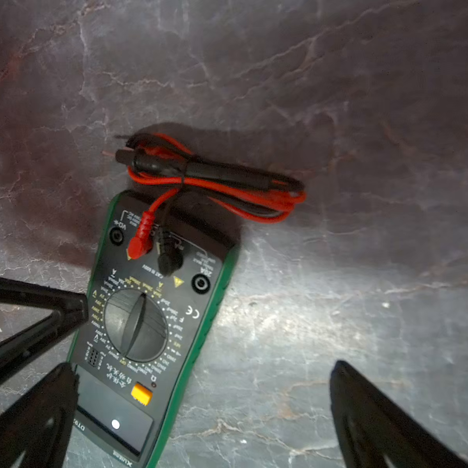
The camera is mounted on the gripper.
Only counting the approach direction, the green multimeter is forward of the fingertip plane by 2.0 inches.
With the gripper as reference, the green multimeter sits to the left.
